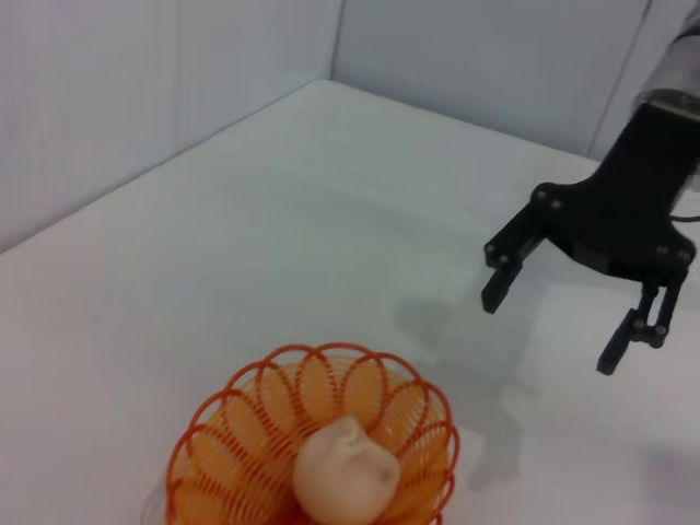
- lens-to-basket @ (243,468) distance: 15.4 inches
- pixel (551,301) depth (from camera): 23.6 inches
- camera range to the pastry @ (342,477): 14.3 inches
